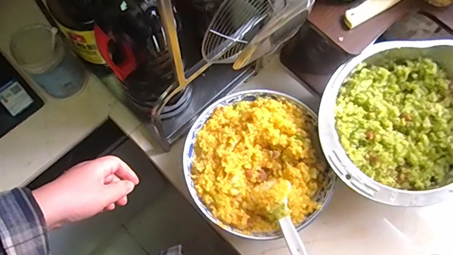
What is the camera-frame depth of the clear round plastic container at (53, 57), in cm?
57.3
